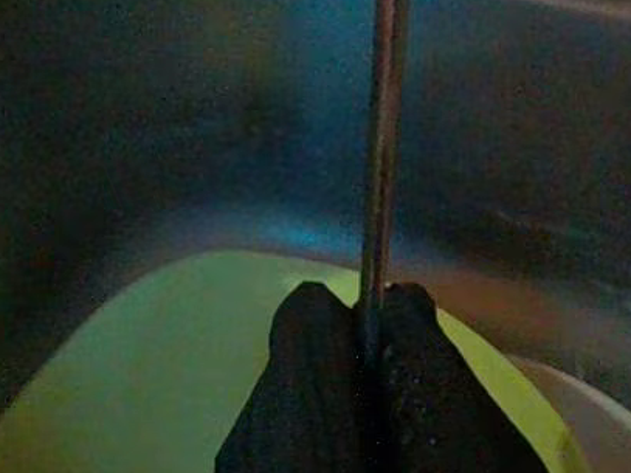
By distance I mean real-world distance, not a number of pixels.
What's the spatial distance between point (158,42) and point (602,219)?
I'd say 23.4 centimetres.

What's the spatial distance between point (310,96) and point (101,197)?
I'd say 11.5 centimetres.

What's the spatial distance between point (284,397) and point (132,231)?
I'd say 25.9 centimetres.

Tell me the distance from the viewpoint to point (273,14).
The depth is 29.9 centimetres.

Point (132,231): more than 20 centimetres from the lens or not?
Yes

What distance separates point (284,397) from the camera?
Approximately 6.8 centimetres.

